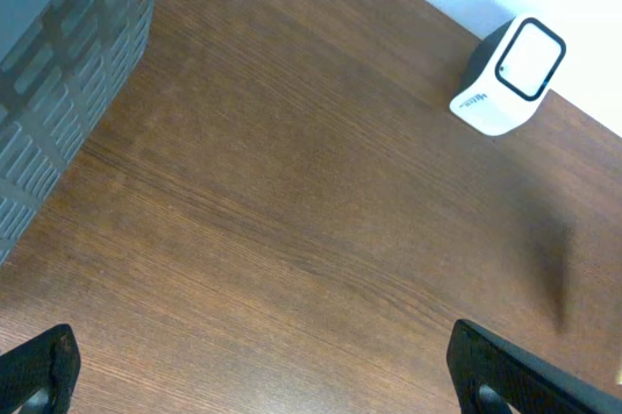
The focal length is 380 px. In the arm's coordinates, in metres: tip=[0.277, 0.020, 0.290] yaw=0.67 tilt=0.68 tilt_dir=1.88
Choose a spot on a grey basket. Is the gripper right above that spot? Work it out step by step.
Grey basket: pixel (11, 75)
Going straight down, the gripper lands at: (181, 292)
Offset right in the image ≈ -0.090 m
Offset up in the image ≈ 0.098 m
Image right, in the arm's axes = (cos(yaw), sin(yaw)) = (cos(0.67), sin(0.67)) = (0.784, 0.621)
Image up, in the arm's axes = (-sin(yaw), cos(yaw)) = (-0.621, 0.784)
Move = offset right × image right + offset up × image up = -0.090 × (0.784, 0.621) + 0.098 × (-0.621, 0.784) = (-0.131, 0.021) m
New position = tip + move = (0.277, 0.020) + (-0.131, 0.021) = (0.146, 0.041) m
Distance to move = √((-0.131)² + 0.021²) = 0.133 m
Lined up (within 0.02 m)? 0.133 ≥ 0.02, so no
